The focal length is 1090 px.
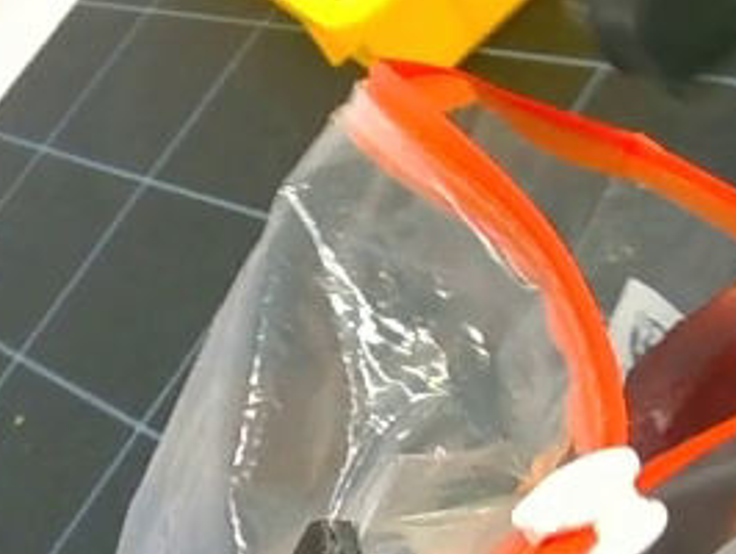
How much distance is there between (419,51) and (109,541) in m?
0.235

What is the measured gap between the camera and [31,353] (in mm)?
523

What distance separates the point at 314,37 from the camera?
1.821 ft

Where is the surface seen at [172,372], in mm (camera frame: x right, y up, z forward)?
(-83, -41, 463)

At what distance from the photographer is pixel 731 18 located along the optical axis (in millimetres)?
126

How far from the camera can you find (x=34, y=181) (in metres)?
0.614

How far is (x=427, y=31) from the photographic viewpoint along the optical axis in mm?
460

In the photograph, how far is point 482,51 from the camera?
1.577 ft

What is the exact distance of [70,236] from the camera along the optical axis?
1.851ft

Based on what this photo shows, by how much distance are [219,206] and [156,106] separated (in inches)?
4.29

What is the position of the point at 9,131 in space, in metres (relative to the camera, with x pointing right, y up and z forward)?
(-0.213, 0.084, 0.665)

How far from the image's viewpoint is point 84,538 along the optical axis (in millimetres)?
429

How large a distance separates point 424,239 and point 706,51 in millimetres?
58

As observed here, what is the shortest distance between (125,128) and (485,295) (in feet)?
1.525
